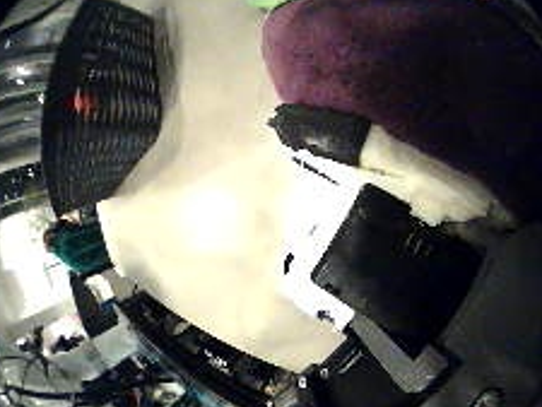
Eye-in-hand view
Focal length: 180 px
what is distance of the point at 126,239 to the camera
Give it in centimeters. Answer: 33.2
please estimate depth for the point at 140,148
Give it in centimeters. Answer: 19.6
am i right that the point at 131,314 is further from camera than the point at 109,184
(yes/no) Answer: yes
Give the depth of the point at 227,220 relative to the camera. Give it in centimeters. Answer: 17.0
